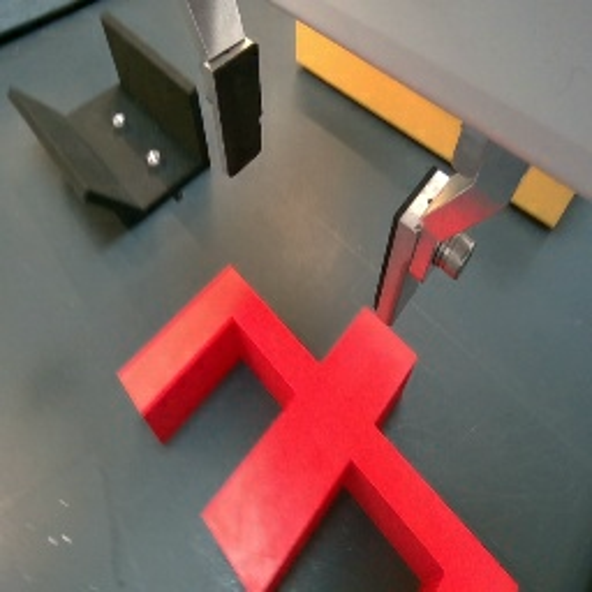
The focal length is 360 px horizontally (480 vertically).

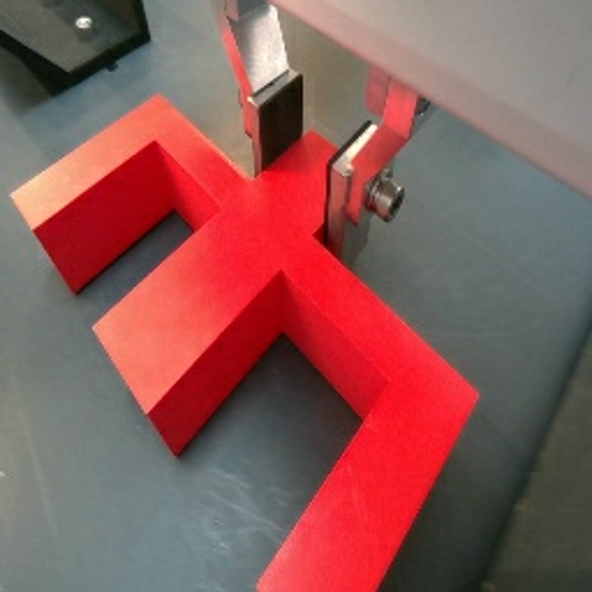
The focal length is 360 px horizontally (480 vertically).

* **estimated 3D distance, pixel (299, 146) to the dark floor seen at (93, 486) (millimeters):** 125
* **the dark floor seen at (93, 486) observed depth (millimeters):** 119
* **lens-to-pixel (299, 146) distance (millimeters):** 157
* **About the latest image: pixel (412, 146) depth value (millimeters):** 194
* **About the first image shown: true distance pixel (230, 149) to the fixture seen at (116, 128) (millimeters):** 155
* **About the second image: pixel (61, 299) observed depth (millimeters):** 152
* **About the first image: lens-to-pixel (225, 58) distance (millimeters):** 155
